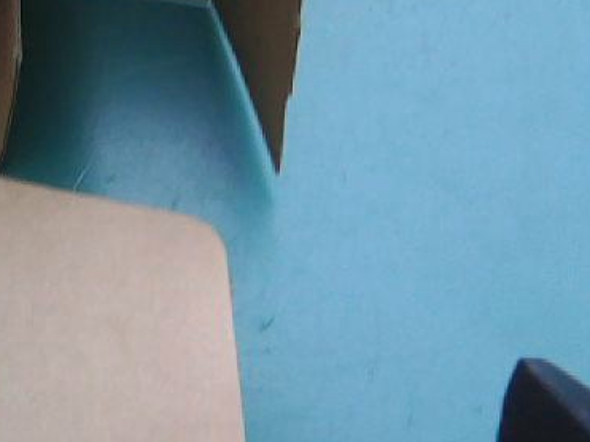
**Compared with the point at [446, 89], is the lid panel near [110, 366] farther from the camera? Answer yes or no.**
no

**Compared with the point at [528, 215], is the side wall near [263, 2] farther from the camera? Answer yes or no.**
no

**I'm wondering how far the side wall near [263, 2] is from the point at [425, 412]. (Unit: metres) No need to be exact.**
approx. 0.17 m

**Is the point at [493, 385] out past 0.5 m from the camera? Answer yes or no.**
no

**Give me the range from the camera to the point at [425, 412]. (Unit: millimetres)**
approx. 307 mm

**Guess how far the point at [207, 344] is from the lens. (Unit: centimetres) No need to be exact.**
approx. 31 cm

